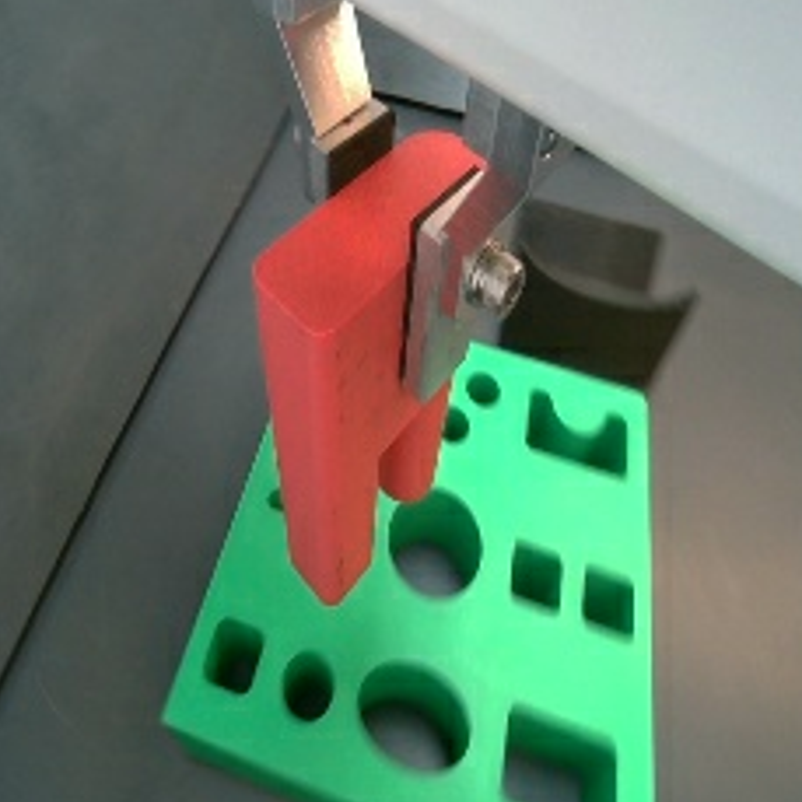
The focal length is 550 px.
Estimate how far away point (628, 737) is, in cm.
26.3
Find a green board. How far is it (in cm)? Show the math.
Pixel: (530, 681)
Edge pixels: (201, 612), (649, 612)
Size in the image = 649 - 201 = 448 px
Real size: about 23.7 cm
Distance = focal length * real size / size in the image = 550 * 23.7 / 448 = 29.1 cm
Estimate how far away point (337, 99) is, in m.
0.13
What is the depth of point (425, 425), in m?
0.18
